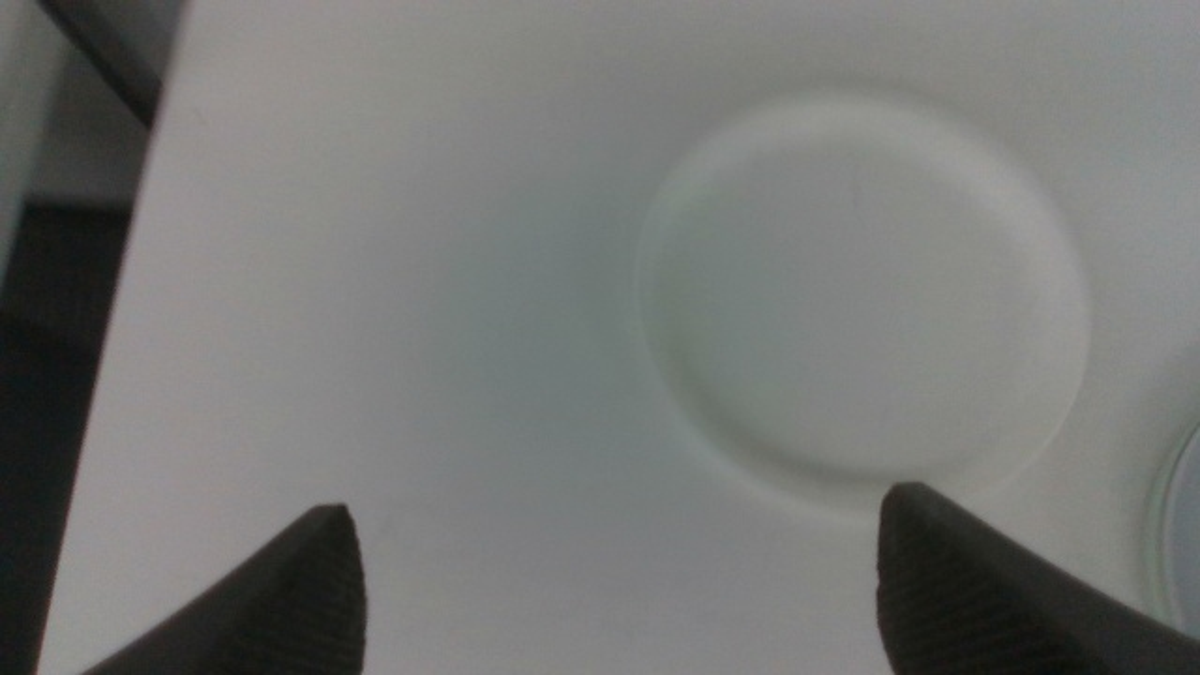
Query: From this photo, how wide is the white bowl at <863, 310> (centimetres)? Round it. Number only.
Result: 19
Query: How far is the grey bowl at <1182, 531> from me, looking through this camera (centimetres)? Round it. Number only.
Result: 34
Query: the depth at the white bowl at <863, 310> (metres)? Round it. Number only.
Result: 0.36
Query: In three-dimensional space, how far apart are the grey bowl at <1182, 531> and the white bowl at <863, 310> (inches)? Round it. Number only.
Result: 6
